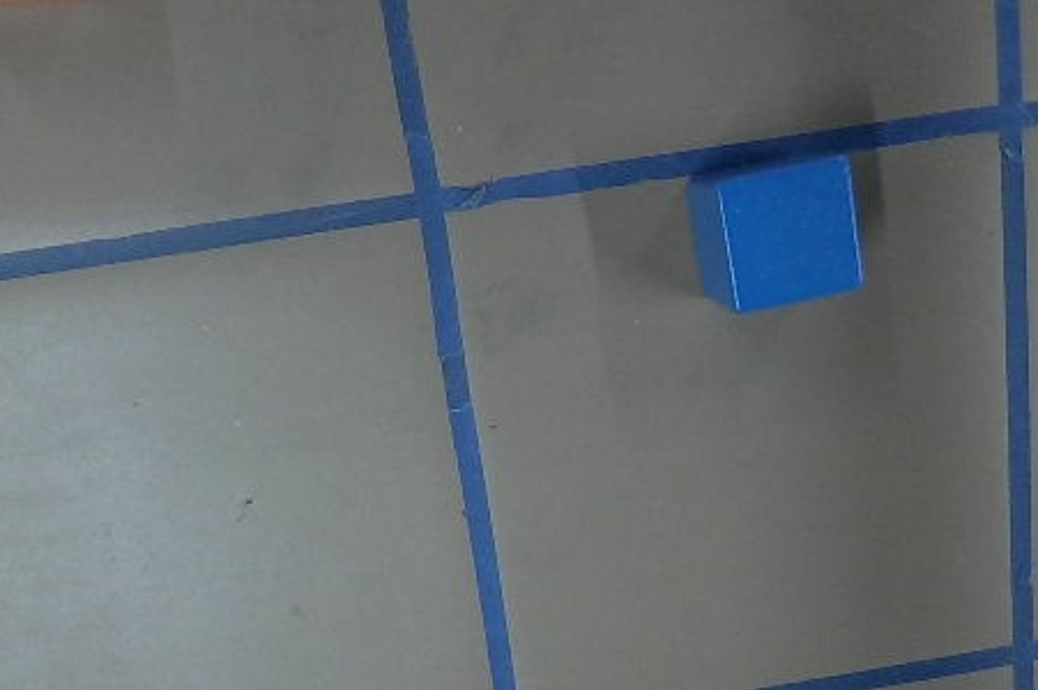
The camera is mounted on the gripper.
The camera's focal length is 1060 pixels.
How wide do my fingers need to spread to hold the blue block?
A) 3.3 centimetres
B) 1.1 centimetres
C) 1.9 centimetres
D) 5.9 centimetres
D
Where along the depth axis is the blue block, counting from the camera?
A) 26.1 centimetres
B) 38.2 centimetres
B
